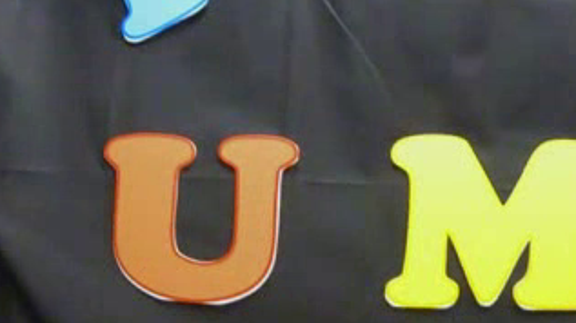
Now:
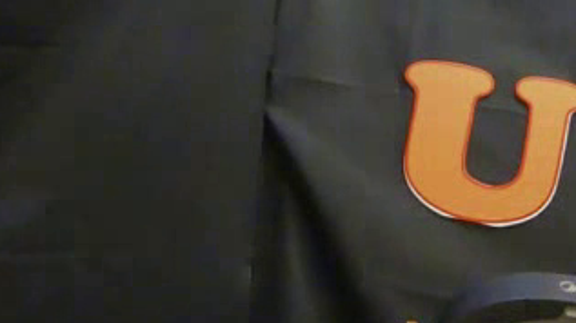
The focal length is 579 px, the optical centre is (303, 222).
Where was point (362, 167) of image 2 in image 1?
[73, 258]
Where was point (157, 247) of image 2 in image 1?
out of view
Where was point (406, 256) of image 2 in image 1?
out of view
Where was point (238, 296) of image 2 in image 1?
out of view
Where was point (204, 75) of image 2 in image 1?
out of view
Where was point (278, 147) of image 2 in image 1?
out of view
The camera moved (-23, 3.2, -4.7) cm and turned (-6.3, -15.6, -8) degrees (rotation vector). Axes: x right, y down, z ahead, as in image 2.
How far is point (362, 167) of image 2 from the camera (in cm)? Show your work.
Same point in image 1: (73, 258)
Lens distortion: too large to triangulate
Estimated depth ~ 103.0 cm
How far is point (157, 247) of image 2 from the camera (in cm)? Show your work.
Same point in image 1: out of view, so can't triangulate
Estimated depth ~ 95.1 cm
